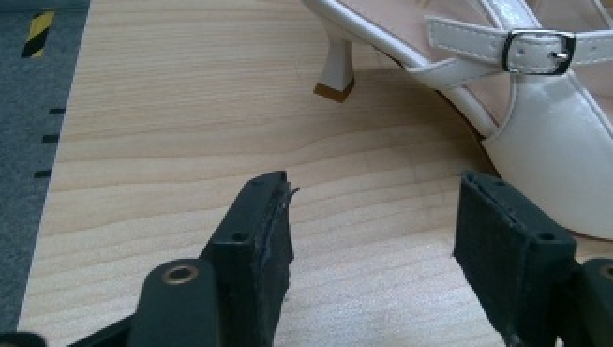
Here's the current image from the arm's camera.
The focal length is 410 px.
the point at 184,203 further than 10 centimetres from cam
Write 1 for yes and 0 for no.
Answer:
1
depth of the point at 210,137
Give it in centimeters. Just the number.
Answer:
18.1
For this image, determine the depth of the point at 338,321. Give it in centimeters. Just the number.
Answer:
13.7
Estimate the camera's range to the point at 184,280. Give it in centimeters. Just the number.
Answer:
6.8
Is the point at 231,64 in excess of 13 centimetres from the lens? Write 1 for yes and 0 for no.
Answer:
1
